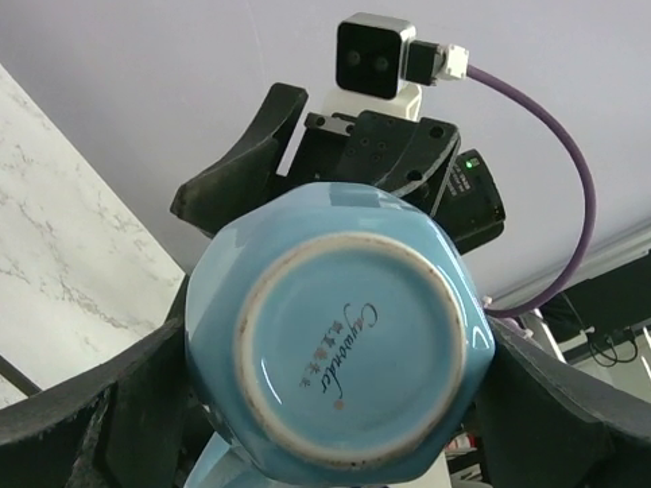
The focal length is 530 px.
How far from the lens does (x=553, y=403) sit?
0.09 metres

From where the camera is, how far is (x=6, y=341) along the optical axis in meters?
0.45

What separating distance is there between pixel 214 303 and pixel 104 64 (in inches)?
26.46

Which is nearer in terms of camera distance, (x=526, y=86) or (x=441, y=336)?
(x=441, y=336)

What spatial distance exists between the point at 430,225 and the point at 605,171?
2.527 feet

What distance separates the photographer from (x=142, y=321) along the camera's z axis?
0.62 metres

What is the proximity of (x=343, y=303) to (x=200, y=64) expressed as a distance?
64.8 cm

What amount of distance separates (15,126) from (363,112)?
18.37 inches

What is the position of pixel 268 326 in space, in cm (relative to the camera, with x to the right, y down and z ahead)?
(-1.1, 1.6, 10.5)

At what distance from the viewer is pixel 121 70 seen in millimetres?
686

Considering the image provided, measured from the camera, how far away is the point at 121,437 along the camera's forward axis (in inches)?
3.63

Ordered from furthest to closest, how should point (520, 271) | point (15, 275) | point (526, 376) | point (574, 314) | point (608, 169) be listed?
1. point (574, 314)
2. point (520, 271)
3. point (608, 169)
4. point (15, 275)
5. point (526, 376)

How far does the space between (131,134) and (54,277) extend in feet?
0.87

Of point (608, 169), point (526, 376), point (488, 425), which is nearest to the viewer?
point (526, 376)

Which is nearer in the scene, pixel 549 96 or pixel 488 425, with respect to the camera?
pixel 488 425

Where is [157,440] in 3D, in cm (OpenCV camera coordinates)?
(-3.5, 4.1, 10.9)

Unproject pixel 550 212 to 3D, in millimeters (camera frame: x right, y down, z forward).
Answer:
(346, -48, 802)

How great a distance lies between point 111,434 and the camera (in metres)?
0.09

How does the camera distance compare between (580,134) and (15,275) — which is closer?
(15,275)

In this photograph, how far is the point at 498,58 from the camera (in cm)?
68.9

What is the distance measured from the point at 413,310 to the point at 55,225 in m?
0.56

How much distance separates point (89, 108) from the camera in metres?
0.71

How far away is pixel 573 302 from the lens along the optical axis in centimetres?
97.2
